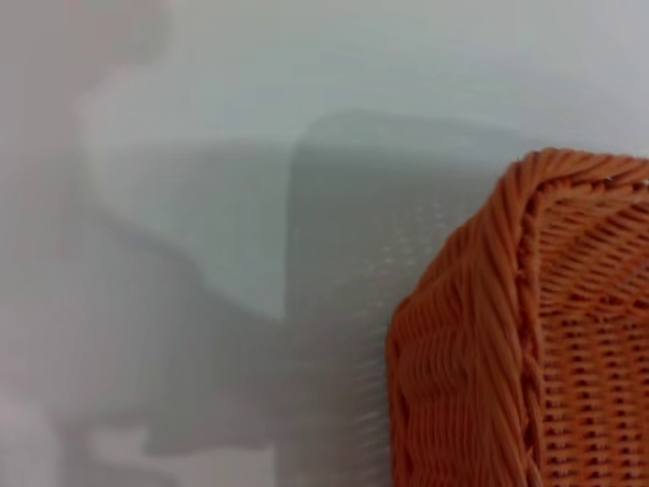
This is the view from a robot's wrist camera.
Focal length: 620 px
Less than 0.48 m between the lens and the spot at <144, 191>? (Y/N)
Y

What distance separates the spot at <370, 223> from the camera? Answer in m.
around 0.27 m

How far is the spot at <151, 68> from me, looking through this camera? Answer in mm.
around 244 mm

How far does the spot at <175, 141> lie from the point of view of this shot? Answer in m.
around 0.24 m

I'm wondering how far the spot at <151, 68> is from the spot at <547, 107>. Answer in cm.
around 21 cm

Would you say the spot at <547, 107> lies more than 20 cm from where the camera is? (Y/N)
Y

